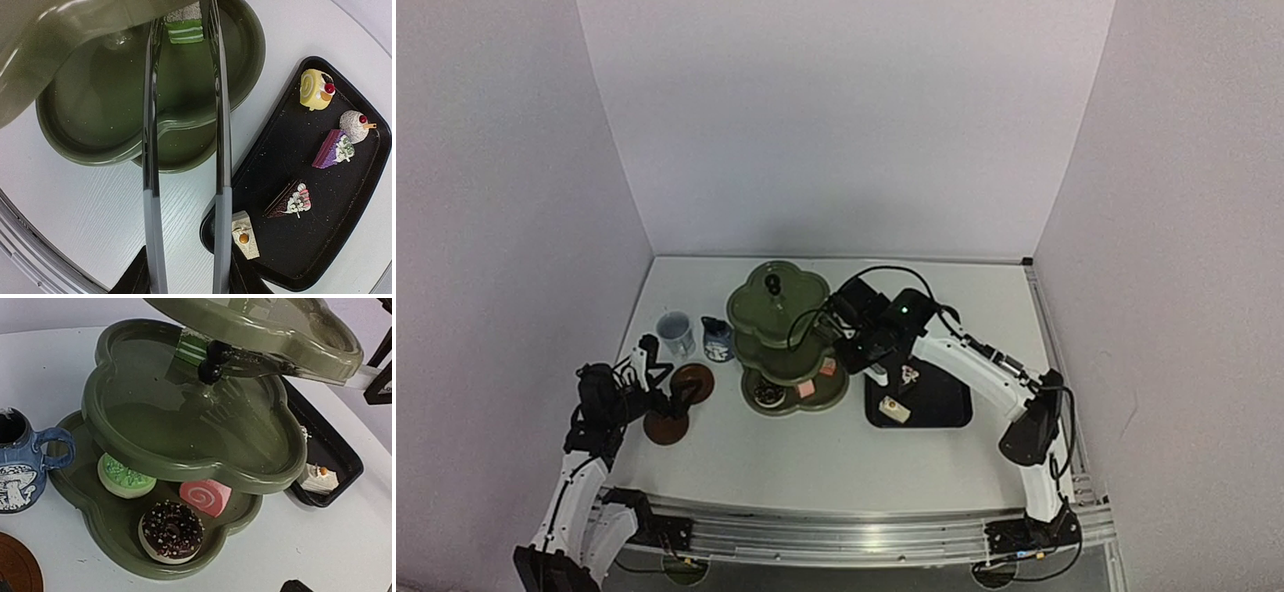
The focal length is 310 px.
Tell me how far into the scene point x=223, y=406 sits, measured from the camera. Answer in a sentence.
Its depth is about 30.7 cm.
Tell me how far into the scene point x=150, y=396 sits, measured from the camera. Answer in a sentence.
Its depth is about 27.9 cm.
Tell me how far into the scene point x=59, y=341 sits, measured from the camera. Answer in a sentence.
Its depth is about 50.6 cm.
Tell me how far into the scene point x=254, y=559 sits, measured from the camera. Answer in a sentence.
Its depth is about 36.3 cm.
Tell me how far into the scene point x=11, y=439 sits, measured from the camera. Answer in a sentence.
Its depth is about 26.8 cm.
Tell me how far into the scene point x=36, y=525 sits, measured from the camera. Answer in a sentence.
Its depth is about 28.3 cm.
